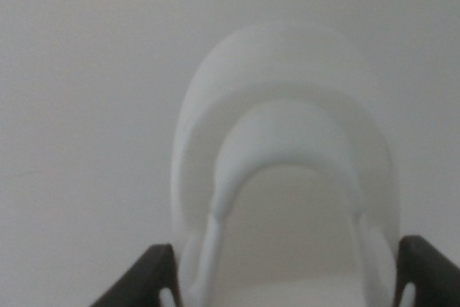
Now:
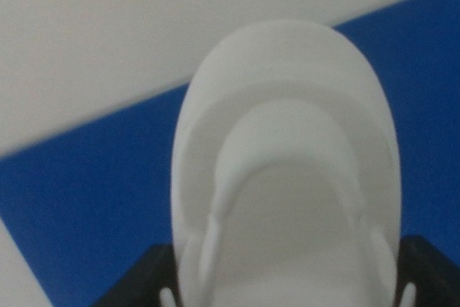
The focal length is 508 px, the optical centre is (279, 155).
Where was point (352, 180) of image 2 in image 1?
moved
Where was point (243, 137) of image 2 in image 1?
moved
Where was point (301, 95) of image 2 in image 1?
moved
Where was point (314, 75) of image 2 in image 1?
moved
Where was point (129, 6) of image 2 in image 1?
out of view
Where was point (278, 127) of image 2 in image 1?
moved
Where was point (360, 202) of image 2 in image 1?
moved
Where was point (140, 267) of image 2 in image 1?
on the gripper
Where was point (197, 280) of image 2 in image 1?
moved
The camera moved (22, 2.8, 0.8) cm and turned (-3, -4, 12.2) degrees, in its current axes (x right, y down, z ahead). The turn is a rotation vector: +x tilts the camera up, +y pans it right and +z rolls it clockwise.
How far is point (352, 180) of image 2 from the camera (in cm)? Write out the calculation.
In image 1: it moved, so can't triangulate
Estimated depth ~ 13.3 cm
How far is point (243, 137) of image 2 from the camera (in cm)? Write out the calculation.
In image 1: it moved, so can't triangulate
Estimated depth ~ 12.5 cm
